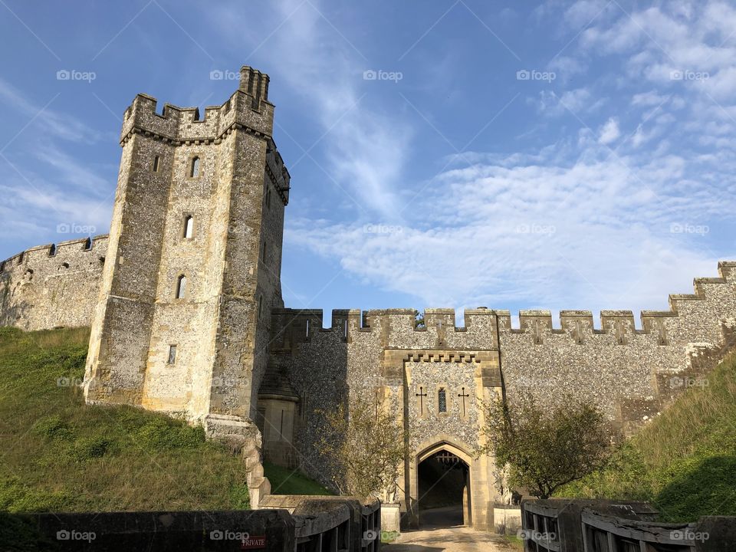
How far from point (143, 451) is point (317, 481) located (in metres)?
7.80

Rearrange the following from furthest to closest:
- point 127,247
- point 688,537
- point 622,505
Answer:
point 127,247, point 622,505, point 688,537

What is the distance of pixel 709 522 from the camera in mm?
5027

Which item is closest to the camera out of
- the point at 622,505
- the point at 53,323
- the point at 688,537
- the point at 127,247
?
the point at 688,537

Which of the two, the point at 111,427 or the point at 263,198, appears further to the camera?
the point at 263,198

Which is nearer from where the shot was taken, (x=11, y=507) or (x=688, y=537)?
(x=688, y=537)

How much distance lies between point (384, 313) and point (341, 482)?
750cm

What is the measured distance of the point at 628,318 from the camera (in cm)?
2466

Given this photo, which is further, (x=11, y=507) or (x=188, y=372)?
(x=188, y=372)

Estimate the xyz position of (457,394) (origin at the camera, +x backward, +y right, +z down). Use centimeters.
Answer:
(-2312, 383, 508)

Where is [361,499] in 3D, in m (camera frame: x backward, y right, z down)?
(-12.61, -0.15, 5.23)

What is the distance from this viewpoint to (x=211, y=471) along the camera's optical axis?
1645 centimetres

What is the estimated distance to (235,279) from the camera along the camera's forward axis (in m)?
20.2

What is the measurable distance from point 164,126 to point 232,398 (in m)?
12.1

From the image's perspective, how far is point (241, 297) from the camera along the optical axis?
2005 cm

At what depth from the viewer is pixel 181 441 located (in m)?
17.6

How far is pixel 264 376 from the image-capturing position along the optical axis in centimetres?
2303

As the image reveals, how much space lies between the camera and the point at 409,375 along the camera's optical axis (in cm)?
2356

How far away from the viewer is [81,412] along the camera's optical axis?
18.1 metres

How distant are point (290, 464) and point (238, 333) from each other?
20.7 ft

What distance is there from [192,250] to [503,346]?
1404cm

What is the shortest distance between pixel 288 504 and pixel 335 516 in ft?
28.2

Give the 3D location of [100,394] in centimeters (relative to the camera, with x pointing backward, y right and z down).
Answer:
(-1891, -937, 415)
